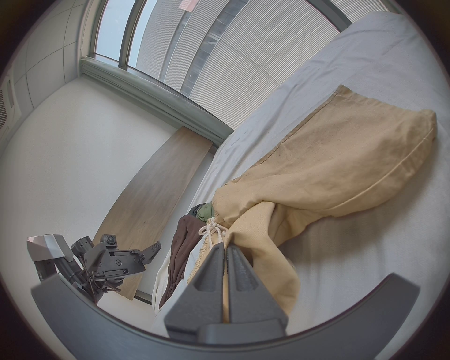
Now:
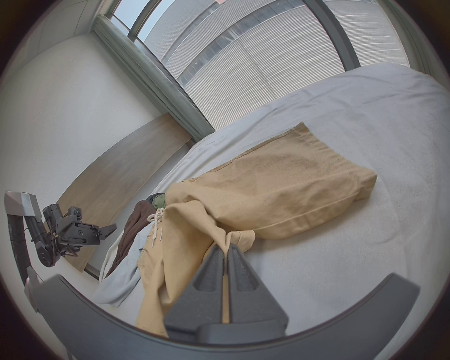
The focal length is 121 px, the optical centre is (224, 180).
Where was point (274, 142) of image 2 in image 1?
[320, 113]
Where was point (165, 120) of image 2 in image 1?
[182, 133]
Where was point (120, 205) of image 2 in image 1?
[160, 226]
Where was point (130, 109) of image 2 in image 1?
[146, 132]
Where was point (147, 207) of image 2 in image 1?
[193, 221]
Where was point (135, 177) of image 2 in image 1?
[169, 195]
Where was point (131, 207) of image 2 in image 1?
[171, 225]
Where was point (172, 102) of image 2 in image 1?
[184, 114]
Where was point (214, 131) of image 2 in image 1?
[233, 130]
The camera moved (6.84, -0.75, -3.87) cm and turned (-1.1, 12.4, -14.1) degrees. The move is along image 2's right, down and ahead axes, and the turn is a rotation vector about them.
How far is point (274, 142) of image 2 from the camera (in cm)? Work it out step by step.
In image 1: (320, 113)
Lens distortion: too large to triangulate
Estimated depth: about 27.4 cm
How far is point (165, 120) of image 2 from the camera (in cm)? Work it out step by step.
In image 1: (182, 133)
Lens distortion: too large to triangulate
Estimated depth: about 109.1 cm
